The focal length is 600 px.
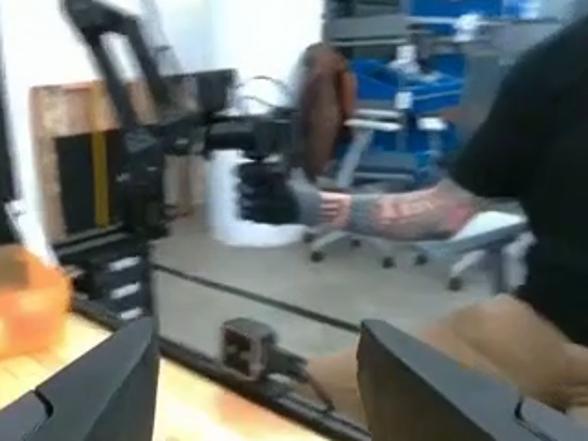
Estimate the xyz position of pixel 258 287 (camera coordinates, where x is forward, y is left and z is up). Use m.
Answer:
(3.090, 0.195, -0.348)

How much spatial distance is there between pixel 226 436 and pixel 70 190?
3369 millimetres

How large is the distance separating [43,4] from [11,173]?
2921 mm

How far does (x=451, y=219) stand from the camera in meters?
0.824

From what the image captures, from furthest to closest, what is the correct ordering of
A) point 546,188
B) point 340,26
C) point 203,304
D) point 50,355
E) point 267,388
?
1. point 340,26
2. point 203,304
3. point 546,188
4. point 50,355
5. point 267,388

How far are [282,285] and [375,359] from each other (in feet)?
9.987

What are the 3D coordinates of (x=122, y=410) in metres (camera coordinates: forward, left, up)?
(0.074, 0.022, -0.025)

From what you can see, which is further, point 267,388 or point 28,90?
point 28,90

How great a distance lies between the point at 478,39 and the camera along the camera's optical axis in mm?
4283

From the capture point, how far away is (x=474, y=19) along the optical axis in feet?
13.992

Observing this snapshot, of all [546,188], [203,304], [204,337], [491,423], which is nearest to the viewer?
[491,423]

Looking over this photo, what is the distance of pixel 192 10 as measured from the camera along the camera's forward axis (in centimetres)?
354.7

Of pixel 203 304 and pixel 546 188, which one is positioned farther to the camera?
pixel 203 304

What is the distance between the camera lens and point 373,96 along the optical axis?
380.7 cm

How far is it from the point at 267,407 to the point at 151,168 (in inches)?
21.42

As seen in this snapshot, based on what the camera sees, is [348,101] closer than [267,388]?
No

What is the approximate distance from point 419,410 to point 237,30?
3.415m

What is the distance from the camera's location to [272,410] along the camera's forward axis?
1.641ft

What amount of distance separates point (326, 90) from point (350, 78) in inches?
11.61

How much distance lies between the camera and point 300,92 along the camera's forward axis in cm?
337.6

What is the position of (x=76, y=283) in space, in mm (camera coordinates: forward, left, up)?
(875, 335, -97)

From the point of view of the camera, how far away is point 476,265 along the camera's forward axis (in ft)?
11.046

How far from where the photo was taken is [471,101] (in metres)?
3.827
